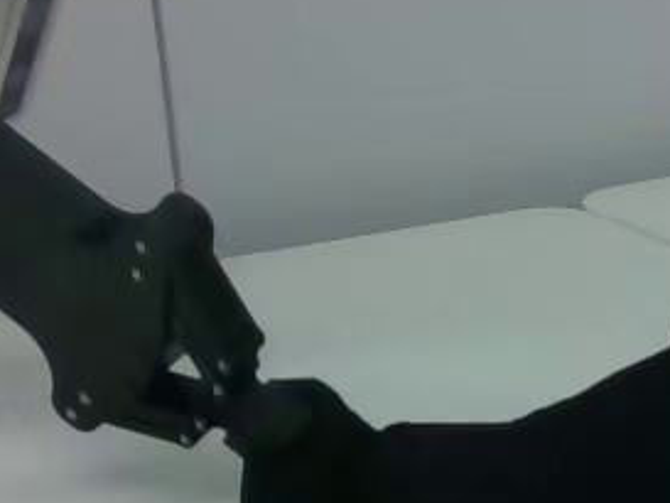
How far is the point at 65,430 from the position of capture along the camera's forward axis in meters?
0.584

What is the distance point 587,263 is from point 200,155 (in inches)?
8.76

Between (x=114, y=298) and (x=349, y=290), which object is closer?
(x=114, y=298)

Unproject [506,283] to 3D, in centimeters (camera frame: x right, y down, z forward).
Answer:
(8.3, 1.5, 71.8)

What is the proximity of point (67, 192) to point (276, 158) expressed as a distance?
14.43 inches

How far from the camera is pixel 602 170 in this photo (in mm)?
904

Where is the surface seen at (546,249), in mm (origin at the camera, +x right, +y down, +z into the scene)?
(110, -2, 768)

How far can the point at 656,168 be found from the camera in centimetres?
91.7

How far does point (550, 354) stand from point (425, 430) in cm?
10.4

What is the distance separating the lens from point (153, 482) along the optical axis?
1.743 ft

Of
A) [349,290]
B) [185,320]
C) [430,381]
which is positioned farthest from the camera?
[349,290]

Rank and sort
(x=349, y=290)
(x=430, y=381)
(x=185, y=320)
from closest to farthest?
(x=185, y=320), (x=430, y=381), (x=349, y=290)

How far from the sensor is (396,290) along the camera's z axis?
72.2 cm

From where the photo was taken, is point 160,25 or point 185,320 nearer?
point 185,320

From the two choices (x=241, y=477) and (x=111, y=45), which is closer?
(x=241, y=477)

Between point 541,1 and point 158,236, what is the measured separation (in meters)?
0.462

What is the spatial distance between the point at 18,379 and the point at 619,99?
0.423 m

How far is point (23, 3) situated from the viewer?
1.792 ft

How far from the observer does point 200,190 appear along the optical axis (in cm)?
82.5

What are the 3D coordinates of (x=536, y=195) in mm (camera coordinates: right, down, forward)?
(121, -34, 893)

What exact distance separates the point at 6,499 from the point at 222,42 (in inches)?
13.63

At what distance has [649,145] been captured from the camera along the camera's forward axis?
0.910 meters

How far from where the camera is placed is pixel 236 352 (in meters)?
0.466
